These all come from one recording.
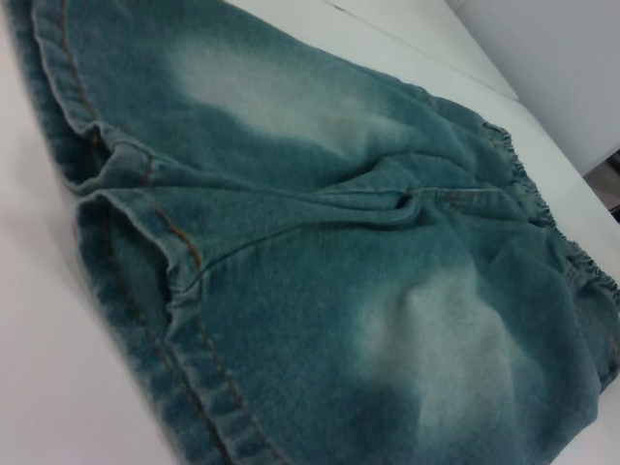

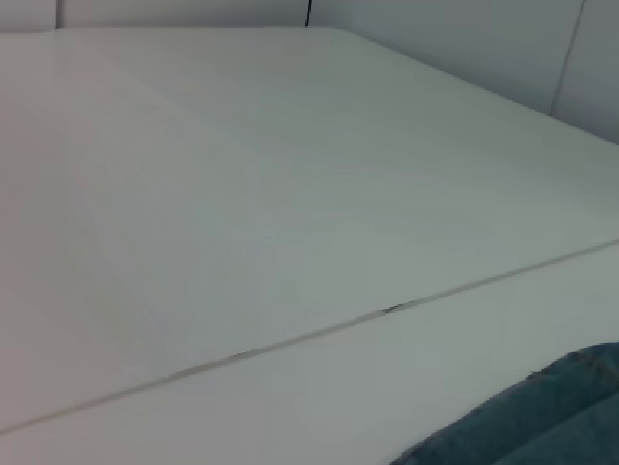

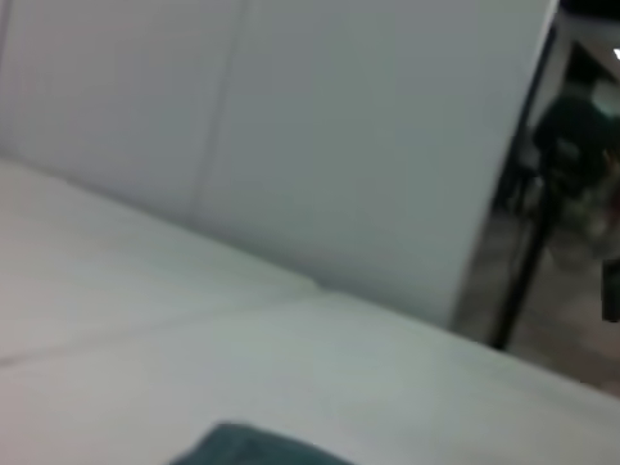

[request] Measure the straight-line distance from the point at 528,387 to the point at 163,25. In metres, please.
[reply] about 0.702 m
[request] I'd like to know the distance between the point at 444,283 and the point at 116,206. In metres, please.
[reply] about 0.482 m
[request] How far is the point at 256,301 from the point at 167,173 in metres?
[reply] about 0.366 m
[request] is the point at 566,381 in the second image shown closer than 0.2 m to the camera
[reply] no
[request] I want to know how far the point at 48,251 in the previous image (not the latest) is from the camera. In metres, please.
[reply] about 0.513 m
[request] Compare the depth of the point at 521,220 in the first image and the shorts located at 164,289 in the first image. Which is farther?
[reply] the point at 521,220 in the first image
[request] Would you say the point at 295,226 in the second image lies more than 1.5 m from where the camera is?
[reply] no
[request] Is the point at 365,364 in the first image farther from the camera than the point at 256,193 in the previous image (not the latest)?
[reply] no
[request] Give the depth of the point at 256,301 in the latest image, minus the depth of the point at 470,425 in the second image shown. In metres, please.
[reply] 0.400 m
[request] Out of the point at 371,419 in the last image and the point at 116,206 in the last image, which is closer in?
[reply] the point at 371,419 in the last image
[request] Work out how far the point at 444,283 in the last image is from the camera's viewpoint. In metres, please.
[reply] about 0.925 m
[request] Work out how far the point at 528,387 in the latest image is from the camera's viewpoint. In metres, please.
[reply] about 0.755 m
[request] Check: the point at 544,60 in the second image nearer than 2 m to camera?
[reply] yes
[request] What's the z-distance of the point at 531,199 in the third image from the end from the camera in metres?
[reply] about 0.563 m
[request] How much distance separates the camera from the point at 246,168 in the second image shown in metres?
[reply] about 0.678 m
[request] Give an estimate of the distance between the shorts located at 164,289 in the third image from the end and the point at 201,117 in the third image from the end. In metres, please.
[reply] about 0.128 m
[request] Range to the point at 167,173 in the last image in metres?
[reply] about 1.113 m
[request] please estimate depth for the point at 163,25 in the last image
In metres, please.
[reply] about 1.109 m
